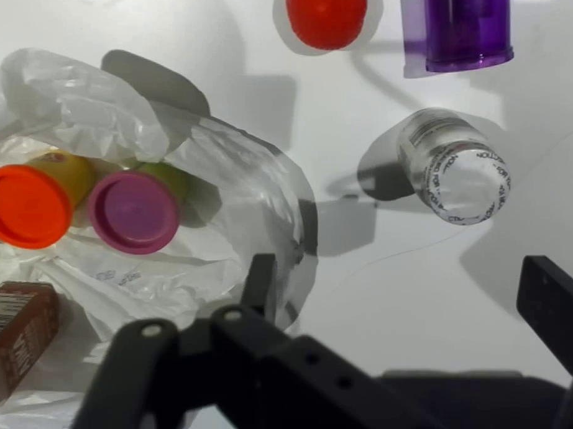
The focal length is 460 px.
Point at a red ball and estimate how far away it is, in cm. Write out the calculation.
Location: (326, 4)
Edges: (288, 16), (365, 16)
Apparent span = 365 - 288 = 77 px
Actual span ~ 3.9 cm
Depth = focal length * actual span / apparent span = 460 * 3.9 / 77 = 23.3 cm
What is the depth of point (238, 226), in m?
0.289
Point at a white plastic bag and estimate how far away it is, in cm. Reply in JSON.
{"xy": [53, 102], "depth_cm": 23.8}
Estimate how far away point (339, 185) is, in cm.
30.8
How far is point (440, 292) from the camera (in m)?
0.342
